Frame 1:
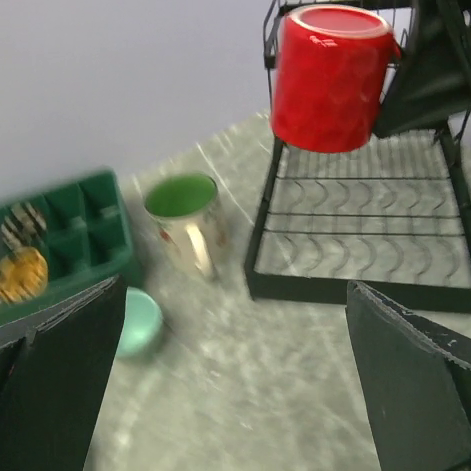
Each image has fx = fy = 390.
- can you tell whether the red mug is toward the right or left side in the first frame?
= right
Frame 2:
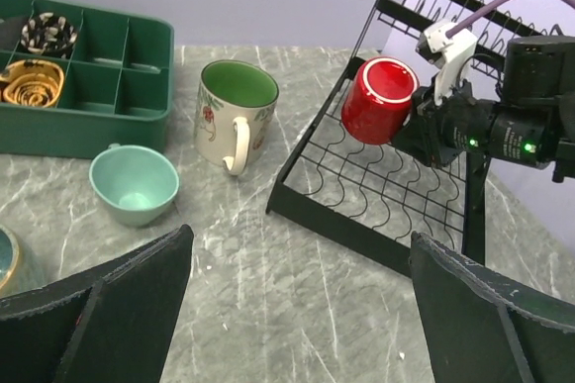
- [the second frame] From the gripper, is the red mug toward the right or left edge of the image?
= right
